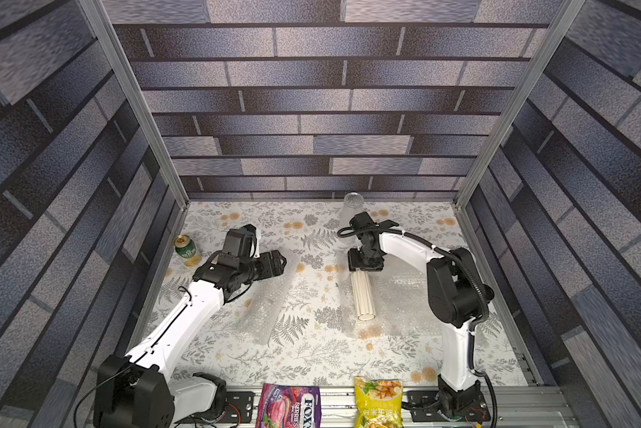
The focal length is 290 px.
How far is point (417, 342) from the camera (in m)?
0.862
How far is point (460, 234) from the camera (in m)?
1.128
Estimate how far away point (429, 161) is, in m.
1.131
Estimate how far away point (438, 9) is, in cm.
76.1
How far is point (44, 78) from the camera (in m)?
0.604
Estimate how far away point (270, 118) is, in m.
0.991
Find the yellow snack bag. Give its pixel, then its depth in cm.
(379, 419), 70.0 cm
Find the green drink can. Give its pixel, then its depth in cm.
(185, 247), 95.5 cm
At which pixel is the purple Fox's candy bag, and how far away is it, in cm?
(291, 414), 72.8 cm
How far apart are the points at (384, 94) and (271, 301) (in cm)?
74.4
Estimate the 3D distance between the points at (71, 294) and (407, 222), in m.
1.084
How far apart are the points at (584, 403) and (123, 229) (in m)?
1.319
